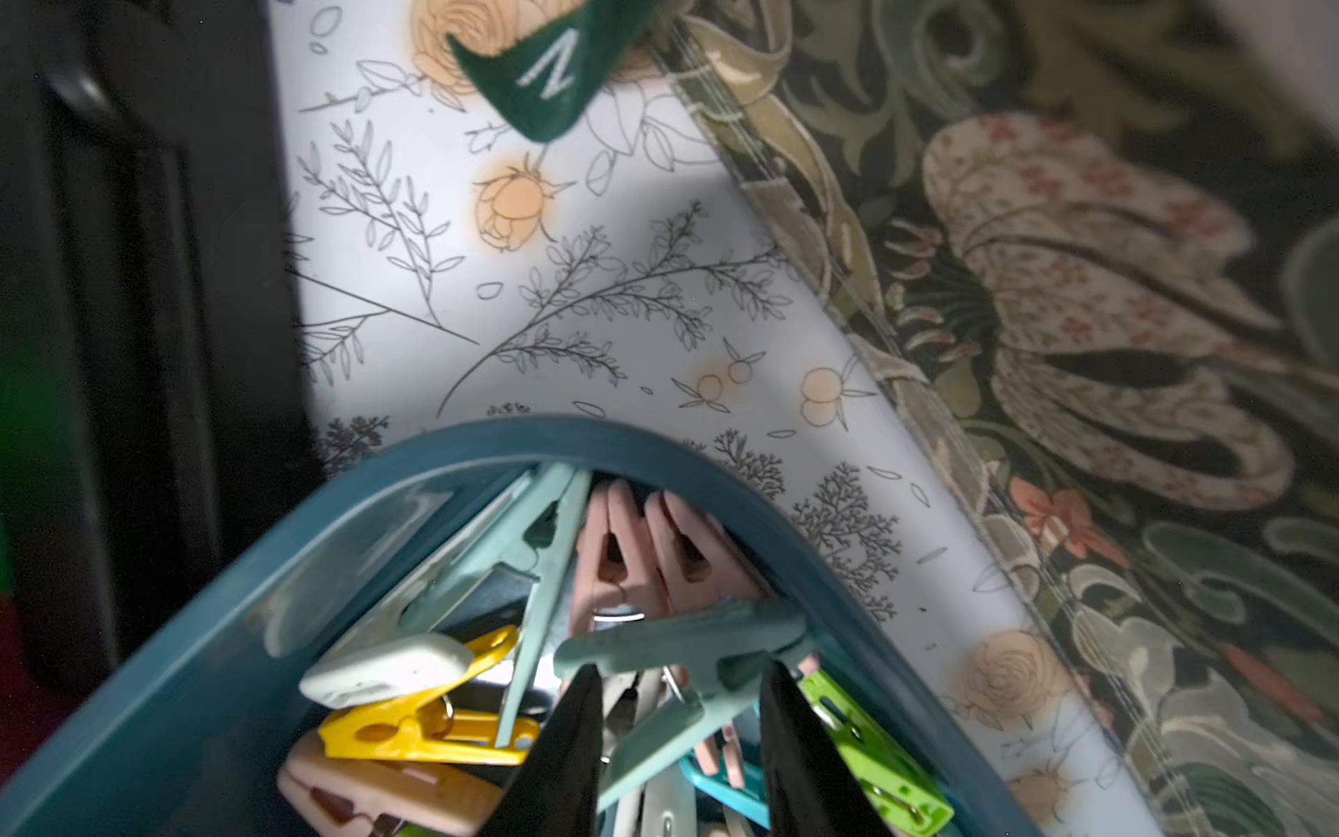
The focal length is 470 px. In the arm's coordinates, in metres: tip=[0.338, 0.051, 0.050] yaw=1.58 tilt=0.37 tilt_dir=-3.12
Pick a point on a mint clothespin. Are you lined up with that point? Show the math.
Mint clothespin: at (681, 637)
Spot straight below the gripper: (679, 670)
Error right in the image ~ 0.000 m
Error up in the image ~ 0.007 m
Image right, in the arm's axes = (cos(yaw), sin(yaw)) = (cos(1.58), sin(1.58)) = (-0.009, 1.000)
Image up, in the arm's axes = (-sin(yaw), cos(yaw)) = (-1.000, -0.009)
Move = error right * image right + error up * image up = 0.000 * (-0.009, 1.000) + 0.007 * (-1.000, -0.009) = (-0.007, 0.000) m
New position = tip + move = (0.338, 0.051) + (-0.007, 0.000) = (0.331, 0.051) m
Distance to move = sqrt((-0.007)**2 + 0.000**2) = 0.007 m
Lined up (within 0.02 m)? 0.007 < 0.02, so yes
